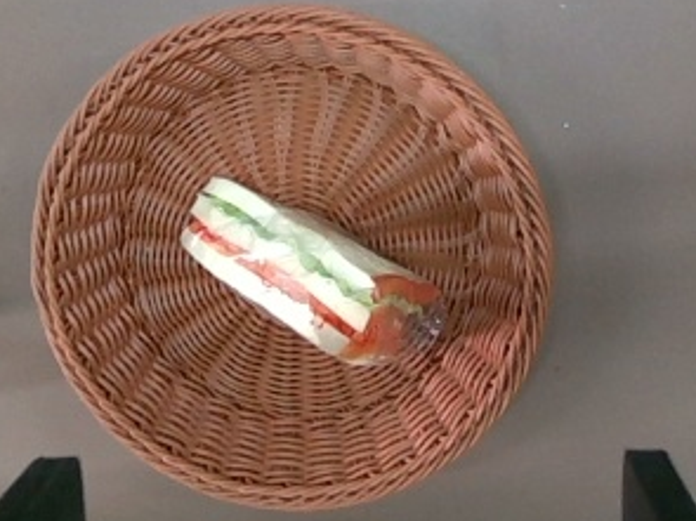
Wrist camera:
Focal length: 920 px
The breadth of the basket is about 0.293 metres.
Between the basket and the sandwich, the one closer to the camera is the sandwich.
The distance of the sandwich at (307,272) from the basket at (246,427) is about 0.148 metres.
